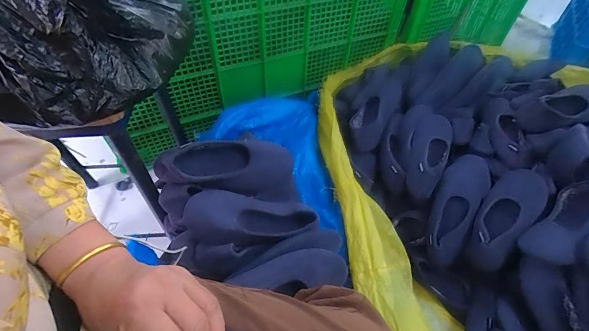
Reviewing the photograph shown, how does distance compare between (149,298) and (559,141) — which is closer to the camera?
(149,298)

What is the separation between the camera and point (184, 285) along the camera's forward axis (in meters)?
0.253

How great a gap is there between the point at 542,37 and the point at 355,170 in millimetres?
1801

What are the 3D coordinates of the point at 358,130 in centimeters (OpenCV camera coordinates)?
(18.6, -10.1, 89.9)

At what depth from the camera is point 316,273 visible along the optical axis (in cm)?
53.9

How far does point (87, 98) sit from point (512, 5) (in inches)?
69.79

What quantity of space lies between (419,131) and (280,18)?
1.636ft

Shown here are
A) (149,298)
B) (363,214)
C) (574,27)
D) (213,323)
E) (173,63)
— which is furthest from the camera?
(574,27)

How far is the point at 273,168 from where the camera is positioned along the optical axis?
1.995ft

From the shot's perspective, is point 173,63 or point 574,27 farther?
point 574,27

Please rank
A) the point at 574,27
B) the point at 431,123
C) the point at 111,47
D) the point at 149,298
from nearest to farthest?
the point at 149,298, the point at 111,47, the point at 431,123, the point at 574,27

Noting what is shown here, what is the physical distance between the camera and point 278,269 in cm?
53.6

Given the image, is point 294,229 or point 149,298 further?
point 294,229

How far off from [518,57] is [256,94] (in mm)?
965

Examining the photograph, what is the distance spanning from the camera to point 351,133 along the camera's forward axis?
36.10 inches

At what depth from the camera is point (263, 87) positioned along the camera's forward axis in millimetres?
973

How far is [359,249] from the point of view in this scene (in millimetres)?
654

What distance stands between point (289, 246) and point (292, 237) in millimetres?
16

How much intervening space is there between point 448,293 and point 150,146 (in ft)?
2.573

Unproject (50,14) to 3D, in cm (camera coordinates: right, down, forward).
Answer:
(-26.8, -16.6, 33.9)

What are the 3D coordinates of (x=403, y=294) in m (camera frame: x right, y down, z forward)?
(0.238, 0.280, 0.672)

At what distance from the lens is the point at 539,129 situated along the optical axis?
82.9 cm

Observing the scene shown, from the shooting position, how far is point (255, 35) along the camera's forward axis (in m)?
0.858
